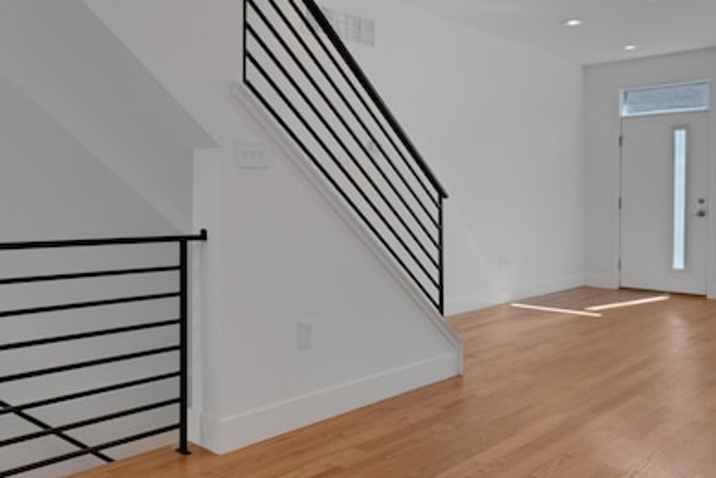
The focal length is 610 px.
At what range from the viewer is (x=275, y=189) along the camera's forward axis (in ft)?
9.43

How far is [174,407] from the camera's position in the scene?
151 inches

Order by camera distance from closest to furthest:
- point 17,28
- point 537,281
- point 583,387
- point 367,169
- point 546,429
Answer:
point 17,28 < point 546,429 < point 583,387 < point 367,169 < point 537,281

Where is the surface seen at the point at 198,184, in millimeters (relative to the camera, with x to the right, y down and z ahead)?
(-736, -254, 2745)

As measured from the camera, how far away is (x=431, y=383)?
3.80 meters

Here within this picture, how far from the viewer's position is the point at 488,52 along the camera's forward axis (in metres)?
6.26

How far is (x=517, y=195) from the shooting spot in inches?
266

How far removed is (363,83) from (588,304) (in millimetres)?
4280

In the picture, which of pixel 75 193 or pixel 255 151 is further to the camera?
pixel 75 193

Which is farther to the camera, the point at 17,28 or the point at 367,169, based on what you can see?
the point at 367,169

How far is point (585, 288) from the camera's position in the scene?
304 inches

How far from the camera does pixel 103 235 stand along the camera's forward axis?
3.43m

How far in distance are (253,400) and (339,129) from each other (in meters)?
2.45

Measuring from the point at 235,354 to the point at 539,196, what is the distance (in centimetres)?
517

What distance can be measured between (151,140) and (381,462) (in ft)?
5.96

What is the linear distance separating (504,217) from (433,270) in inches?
55.9

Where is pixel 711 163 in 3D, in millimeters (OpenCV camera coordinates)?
(3863, -844, 7006)

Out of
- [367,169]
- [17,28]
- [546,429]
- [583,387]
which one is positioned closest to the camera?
[17,28]

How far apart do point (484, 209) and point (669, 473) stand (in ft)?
12.4

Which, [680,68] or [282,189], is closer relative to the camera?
[282,189]

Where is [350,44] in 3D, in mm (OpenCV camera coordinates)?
(-67, -1547, 4775)

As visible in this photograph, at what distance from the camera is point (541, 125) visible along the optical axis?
7.10 m

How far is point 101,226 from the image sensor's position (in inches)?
135
